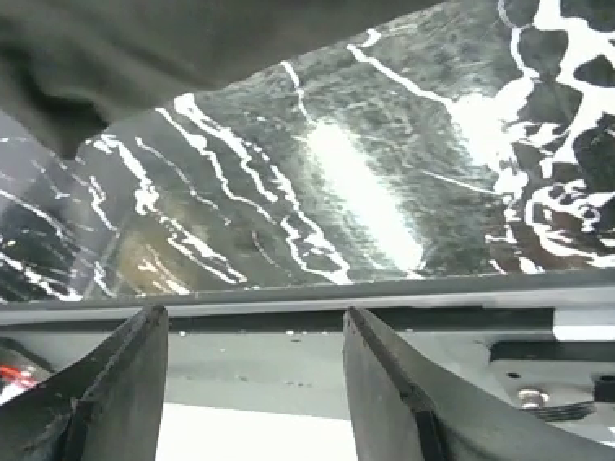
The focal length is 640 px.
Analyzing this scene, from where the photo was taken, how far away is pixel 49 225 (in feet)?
1.10

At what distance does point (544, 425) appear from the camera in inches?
3.24

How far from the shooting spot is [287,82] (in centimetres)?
20.5

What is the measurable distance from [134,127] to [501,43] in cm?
14.0

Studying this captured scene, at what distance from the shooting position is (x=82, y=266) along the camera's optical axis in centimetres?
36.7

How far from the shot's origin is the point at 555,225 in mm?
227

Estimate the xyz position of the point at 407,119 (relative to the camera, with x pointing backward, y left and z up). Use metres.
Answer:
(-0.204, -0.031, 0.035)

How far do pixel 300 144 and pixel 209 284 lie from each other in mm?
139

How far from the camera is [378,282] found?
0.29 m

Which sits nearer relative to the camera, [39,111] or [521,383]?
[39,111]

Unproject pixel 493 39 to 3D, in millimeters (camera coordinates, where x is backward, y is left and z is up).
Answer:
(-172, -49, 50)

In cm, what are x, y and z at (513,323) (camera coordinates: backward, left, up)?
(-29.1, -9.1, -4.1)

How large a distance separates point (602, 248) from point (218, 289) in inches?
7.48

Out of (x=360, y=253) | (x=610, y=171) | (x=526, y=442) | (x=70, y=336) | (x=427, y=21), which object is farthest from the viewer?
(x=70, y=336)

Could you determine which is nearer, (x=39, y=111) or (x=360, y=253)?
(x=39, y=111)

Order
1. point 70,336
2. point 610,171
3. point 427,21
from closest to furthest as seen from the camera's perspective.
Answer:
point 427,21
point 610,171
point 70,336

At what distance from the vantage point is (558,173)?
206mm

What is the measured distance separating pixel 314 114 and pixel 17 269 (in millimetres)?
276

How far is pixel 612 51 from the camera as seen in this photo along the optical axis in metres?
0.17

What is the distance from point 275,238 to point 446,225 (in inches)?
3.07

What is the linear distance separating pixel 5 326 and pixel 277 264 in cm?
33.3

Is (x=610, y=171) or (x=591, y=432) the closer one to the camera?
(x=610, y=171)

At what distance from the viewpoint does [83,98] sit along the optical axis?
0.709ft
